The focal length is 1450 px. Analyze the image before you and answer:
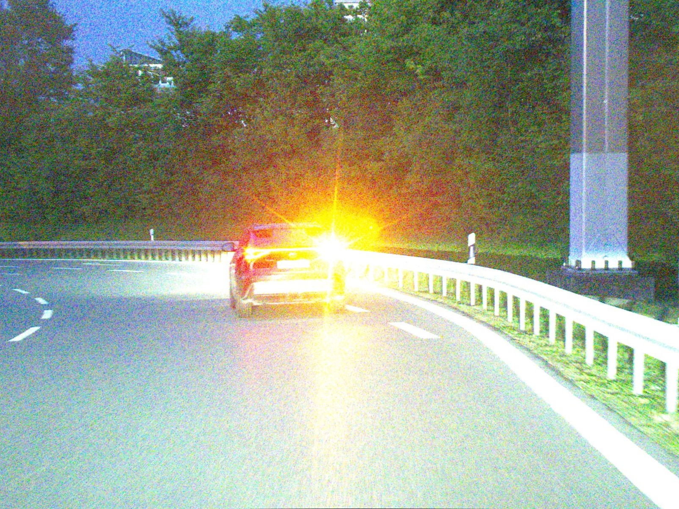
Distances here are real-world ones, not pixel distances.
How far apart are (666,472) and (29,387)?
296 inches

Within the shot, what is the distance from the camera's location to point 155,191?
64879 millimetres

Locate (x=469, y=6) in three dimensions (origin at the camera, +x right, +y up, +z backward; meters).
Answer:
(3.85, 7.32, -43.05)

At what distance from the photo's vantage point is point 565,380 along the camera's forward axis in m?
14.4

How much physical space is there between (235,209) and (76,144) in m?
13.6

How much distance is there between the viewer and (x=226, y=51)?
197ft

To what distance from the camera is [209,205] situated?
202ft

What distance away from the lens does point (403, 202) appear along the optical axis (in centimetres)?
4639

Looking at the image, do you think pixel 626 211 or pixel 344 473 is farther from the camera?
pixel 626 211

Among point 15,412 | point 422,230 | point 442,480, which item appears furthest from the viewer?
point 422,230

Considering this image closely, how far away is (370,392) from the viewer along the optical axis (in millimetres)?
13468

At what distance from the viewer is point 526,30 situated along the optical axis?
113ft

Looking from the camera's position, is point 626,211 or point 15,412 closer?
point 15,412

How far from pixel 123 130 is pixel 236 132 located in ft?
32.0

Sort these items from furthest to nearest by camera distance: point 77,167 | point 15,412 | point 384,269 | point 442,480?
point 77,167
point 384,269
point 15,412
point 442,480

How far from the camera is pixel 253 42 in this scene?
57.4 metres

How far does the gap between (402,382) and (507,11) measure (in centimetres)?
2233

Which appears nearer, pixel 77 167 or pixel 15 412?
pixel 15 412

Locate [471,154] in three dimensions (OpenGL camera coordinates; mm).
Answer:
(3583, 2701, -39352)

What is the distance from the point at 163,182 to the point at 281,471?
5499 cm

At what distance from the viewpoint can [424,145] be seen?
38.8m

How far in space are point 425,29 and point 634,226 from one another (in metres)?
19.8

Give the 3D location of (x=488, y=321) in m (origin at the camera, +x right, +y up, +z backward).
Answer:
(2.28, -1.01, -22.25)
